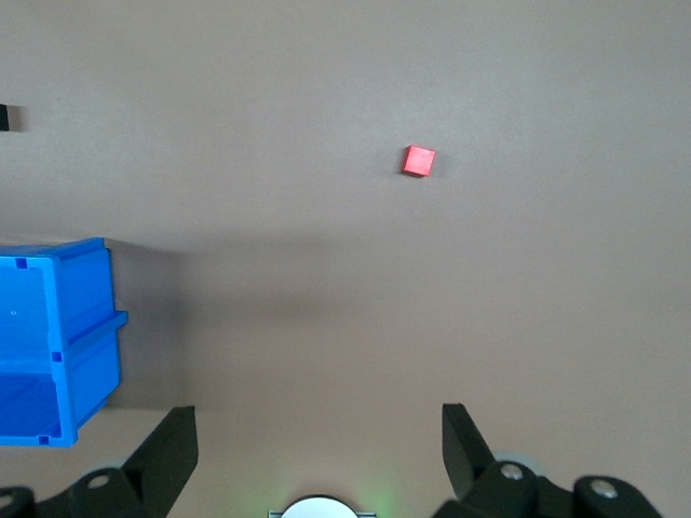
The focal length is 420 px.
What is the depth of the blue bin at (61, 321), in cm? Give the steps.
Actual size: about 25.5 cm
Opposite edges: (63, 245), (63, 446)
Size in pixels = 446 - 245 = 201 px
Distance from the camera = focal length * actual size / size in pixels = 420 * 25.5 / 201 = 53.3 cm
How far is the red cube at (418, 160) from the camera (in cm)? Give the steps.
Actual size: about 3.6 cm
Opposite edges: (415, 174), (421, 148)
Size in pixels = sqrt((421 - 415)^2 + (174 - 148)^2) = 27 px
Distance from the camera = focal length * actual size / size in pixels = 420 * 3.6 / 27 = 56.0 cm
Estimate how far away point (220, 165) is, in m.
0.600
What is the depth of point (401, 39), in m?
0.562
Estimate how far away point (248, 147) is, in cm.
59.5
